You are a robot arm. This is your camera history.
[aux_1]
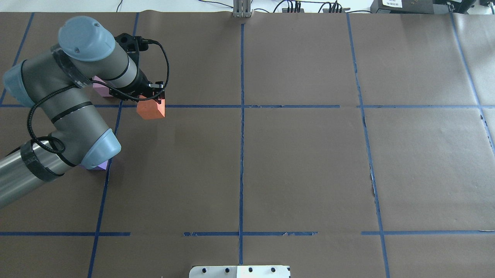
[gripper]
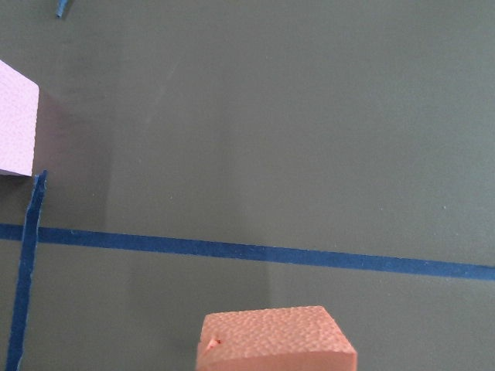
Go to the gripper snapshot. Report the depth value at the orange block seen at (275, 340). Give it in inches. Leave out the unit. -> 5.3
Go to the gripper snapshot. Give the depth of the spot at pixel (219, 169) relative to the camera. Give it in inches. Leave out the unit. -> 9.5
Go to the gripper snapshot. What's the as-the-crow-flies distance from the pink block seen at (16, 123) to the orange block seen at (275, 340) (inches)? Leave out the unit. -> 7.7
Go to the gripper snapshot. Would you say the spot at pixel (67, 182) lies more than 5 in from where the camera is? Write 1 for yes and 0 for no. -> 1
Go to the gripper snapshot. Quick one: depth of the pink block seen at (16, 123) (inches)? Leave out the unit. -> 8.5
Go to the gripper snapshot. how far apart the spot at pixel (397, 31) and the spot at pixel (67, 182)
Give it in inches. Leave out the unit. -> 9.8
